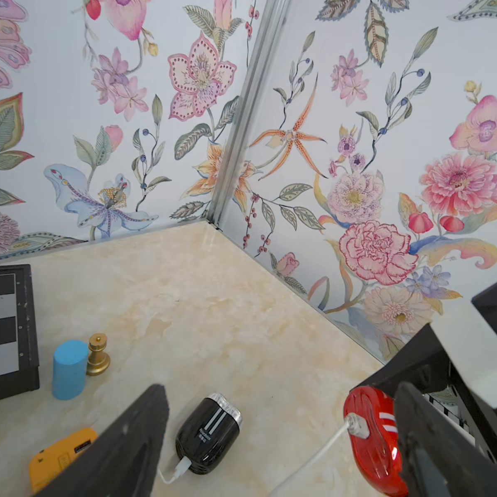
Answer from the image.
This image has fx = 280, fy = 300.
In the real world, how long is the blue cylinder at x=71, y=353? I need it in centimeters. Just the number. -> 6
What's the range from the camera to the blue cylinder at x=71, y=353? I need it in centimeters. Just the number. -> 29
